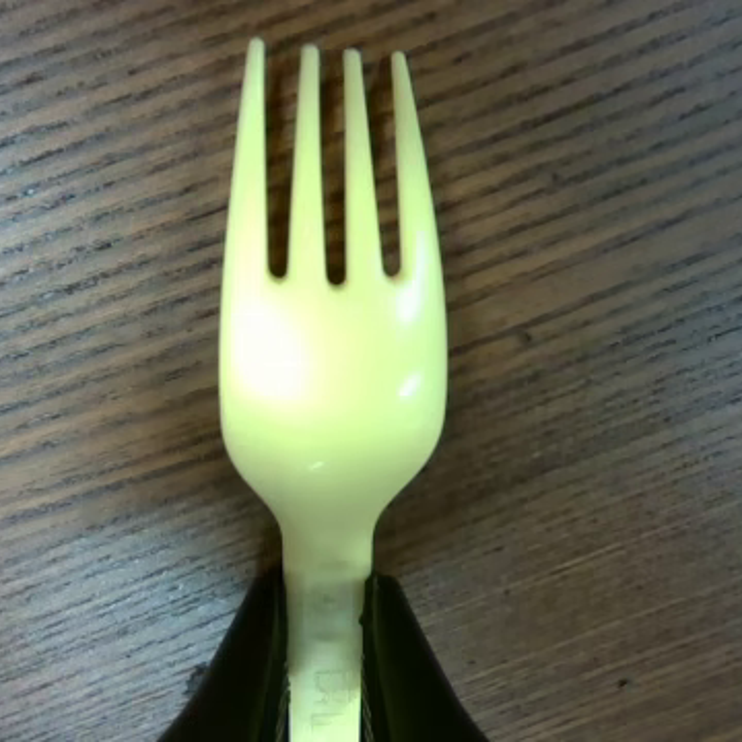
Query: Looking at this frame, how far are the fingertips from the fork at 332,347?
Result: about 4.1 cm
